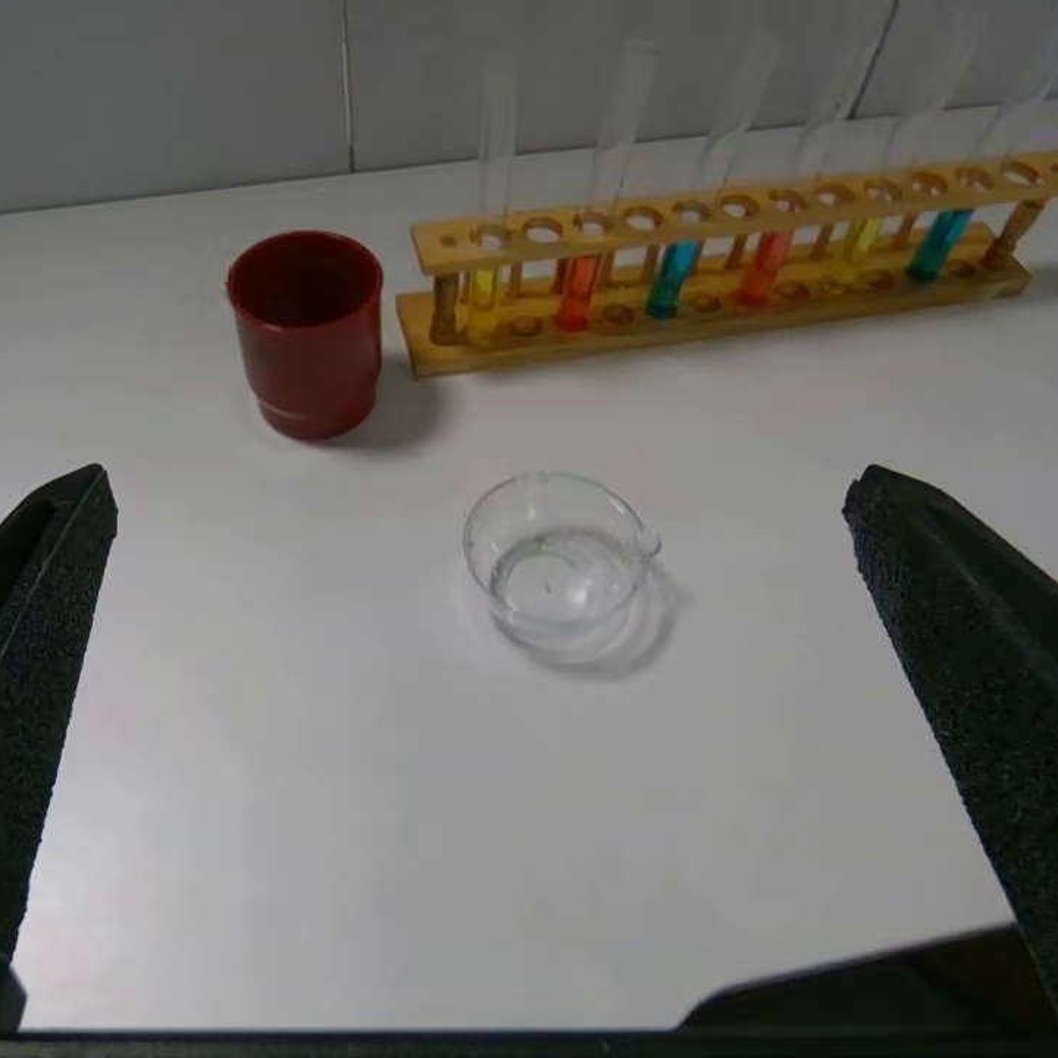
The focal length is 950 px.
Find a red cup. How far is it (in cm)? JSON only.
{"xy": [304, 276], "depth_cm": 52.6}
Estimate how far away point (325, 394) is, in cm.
50.8
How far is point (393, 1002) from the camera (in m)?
0.36
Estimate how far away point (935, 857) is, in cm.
39.0
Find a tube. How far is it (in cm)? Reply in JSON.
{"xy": [637, 53], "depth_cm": 64.2}
